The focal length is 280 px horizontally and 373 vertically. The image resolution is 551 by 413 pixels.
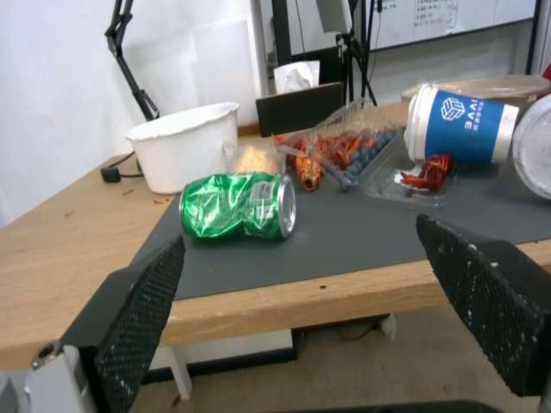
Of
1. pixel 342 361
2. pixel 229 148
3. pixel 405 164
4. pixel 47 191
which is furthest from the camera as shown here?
pixel 342 361

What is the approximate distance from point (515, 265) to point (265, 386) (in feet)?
3.774

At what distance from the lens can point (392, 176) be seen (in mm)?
412

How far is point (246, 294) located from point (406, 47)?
283.0cm

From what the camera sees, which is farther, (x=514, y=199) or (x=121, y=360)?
(x=514, y=199)

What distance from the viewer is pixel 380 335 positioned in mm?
1187

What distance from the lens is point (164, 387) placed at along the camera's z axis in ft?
3.867

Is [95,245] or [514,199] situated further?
[95,245]

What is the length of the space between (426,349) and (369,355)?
222 mm

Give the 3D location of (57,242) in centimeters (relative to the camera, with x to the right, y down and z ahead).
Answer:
(-35.2, 4.0, 45.1)

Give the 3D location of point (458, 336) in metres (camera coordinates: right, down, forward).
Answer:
(0.753, 0.389, 1.125)

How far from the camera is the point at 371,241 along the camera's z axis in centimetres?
30.2

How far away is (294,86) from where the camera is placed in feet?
2.526

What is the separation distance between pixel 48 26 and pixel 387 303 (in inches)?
39.54

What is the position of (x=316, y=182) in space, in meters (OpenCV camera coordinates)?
(0.066, -0.031, 0.428)

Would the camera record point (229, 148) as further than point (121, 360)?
Yes

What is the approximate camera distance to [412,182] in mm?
356

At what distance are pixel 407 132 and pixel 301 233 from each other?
21.1cm

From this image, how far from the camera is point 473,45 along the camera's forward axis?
100.29 inches

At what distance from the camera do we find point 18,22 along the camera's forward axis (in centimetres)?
76.8

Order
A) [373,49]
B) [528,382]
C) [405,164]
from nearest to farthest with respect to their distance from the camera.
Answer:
[528,382], [405,164], [373,49]

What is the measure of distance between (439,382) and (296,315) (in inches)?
40.03

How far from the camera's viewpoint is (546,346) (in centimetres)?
6.5
